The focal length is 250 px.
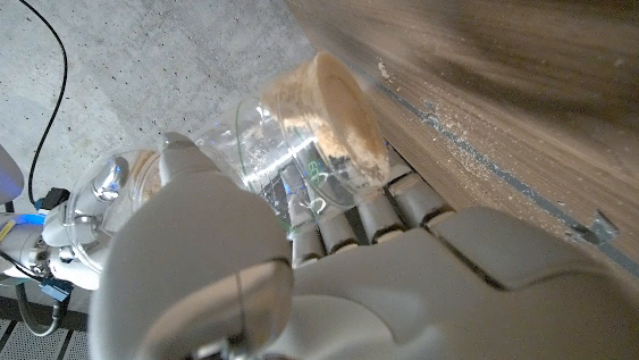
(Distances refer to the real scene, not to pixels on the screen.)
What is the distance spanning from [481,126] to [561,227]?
3.71 inches

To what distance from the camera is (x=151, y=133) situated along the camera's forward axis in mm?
818

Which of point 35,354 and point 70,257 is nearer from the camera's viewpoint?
point 70,257

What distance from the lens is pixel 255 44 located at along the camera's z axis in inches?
30.73

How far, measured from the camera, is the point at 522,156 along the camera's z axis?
0.195 m

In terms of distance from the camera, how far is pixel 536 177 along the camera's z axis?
0.198 metres

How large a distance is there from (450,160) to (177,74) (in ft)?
2.568

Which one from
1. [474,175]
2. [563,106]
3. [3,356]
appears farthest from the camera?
[3,356]

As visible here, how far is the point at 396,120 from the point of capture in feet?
1.508

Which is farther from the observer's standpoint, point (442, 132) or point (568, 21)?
point (442, 132)

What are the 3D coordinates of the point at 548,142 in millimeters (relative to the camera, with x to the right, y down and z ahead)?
(138, -21, 163)

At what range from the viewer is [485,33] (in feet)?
0.494

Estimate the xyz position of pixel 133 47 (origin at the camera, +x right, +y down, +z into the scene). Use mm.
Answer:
(-528, -344, 686)

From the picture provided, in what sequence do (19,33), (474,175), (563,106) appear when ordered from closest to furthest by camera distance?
(563,106)
(474,175)
(19,33)

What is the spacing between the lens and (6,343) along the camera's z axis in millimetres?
915

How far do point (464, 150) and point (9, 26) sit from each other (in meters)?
1.030

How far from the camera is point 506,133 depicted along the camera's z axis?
194 mm

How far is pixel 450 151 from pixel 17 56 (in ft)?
3.400

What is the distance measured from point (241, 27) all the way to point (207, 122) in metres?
0.301

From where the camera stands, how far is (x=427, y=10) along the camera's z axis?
18.4cm

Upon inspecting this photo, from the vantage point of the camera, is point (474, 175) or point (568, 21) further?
point (474, 175)

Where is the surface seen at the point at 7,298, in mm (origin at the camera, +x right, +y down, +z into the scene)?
(-1316, 457, 972)

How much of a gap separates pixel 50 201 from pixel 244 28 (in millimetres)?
652
